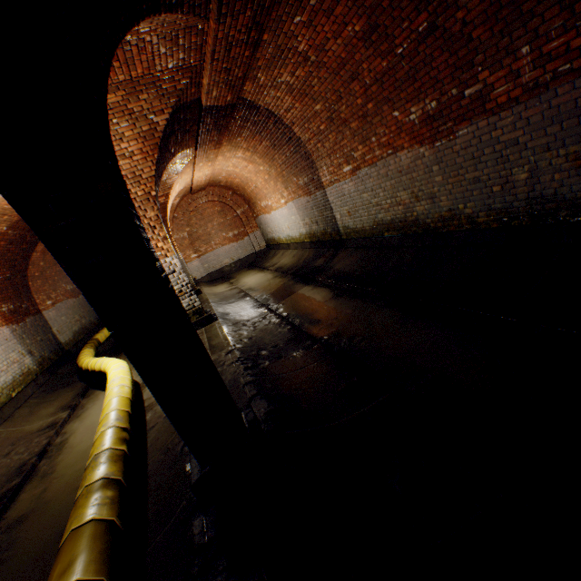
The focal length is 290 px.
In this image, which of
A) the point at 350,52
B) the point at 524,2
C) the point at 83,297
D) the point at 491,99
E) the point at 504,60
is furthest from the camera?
the point at 83,297

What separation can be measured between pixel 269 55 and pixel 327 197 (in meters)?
4.00

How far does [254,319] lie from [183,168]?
6.15 meters

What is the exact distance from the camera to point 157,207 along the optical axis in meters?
6.22

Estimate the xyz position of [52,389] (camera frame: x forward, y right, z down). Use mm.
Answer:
(7887, -6470, 2699)

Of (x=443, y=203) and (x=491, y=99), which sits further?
(x=443, y=203)

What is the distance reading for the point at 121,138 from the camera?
5152mm

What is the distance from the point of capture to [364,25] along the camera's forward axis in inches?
167

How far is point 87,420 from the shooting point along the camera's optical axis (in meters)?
5.86

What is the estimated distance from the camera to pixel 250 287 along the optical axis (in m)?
11.5

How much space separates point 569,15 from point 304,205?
769cm

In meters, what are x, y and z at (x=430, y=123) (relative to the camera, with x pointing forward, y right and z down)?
(4.68, 2.26, -2.70)

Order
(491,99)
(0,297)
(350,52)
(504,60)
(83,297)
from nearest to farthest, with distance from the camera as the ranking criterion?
(504,60), (491,99), (350,52), (0,297), (83,297)

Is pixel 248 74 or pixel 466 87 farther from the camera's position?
pixel 248 74

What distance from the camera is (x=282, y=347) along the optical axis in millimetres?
4957

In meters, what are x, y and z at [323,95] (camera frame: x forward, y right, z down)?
(5.95, 0.68, -3.99)

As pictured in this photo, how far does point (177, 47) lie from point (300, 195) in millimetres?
6330

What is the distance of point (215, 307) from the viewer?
8633mm

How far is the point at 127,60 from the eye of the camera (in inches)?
155

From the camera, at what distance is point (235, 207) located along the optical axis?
648 inches

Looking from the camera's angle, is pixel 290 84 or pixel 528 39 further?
pixel 290 84

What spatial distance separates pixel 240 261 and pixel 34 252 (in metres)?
9.22

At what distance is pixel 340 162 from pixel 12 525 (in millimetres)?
8594
